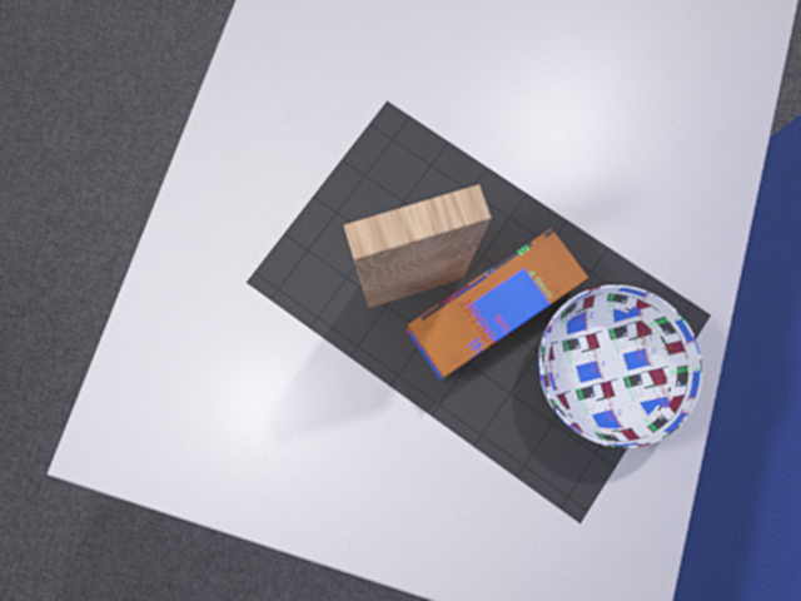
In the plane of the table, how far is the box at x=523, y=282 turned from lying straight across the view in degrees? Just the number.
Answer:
34
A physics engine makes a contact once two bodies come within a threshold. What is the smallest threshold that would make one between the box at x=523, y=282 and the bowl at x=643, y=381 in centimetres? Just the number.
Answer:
0.8
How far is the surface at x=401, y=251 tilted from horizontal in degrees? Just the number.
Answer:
89
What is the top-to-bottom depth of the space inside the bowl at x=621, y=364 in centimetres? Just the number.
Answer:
5.2
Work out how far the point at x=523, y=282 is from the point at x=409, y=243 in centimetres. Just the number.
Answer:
19.5
